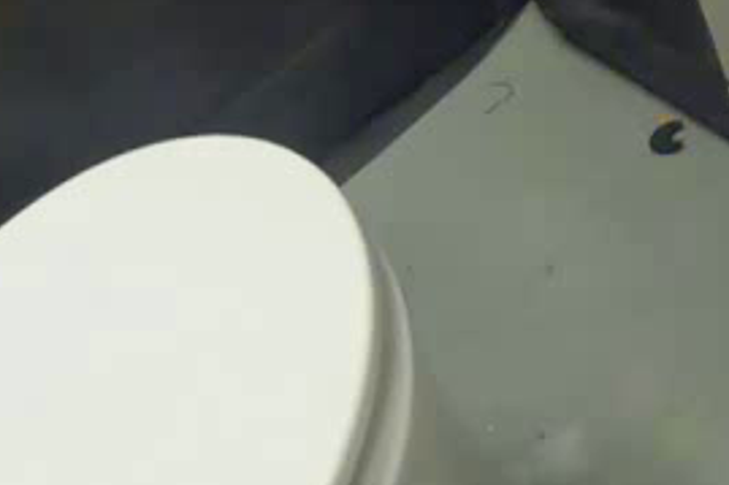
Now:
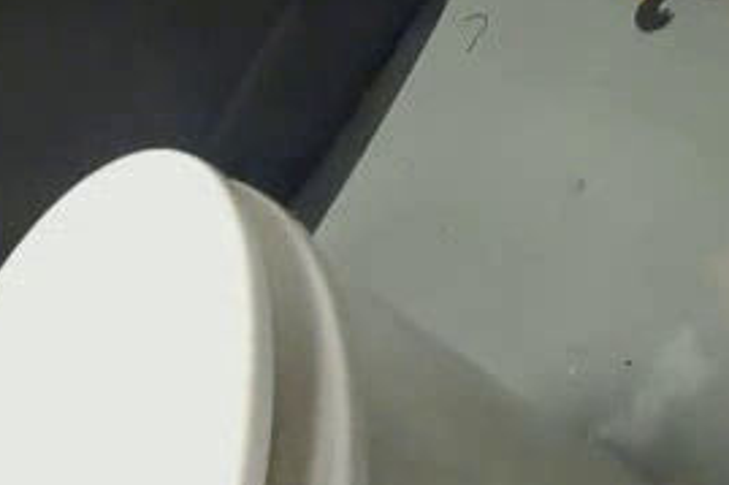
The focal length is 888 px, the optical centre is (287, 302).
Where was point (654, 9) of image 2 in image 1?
[669, 135]
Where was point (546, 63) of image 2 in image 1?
[553, 149]
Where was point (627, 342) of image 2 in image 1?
[537, 415]
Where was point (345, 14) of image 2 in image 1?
[386, 40]
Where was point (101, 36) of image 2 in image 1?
out of view
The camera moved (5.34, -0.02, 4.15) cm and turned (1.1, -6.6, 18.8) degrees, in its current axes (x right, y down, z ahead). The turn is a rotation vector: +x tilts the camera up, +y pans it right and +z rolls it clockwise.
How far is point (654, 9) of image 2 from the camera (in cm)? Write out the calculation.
In image 1: (669, 135)
Lens distortion: too large to triangulate
Estimated depth ≈ 68.2 cm
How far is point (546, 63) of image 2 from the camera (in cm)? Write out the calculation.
In image 1: (553, 149)
Lens distortion: too large to triangulate
Estimated depth ≈ 77.3 cm
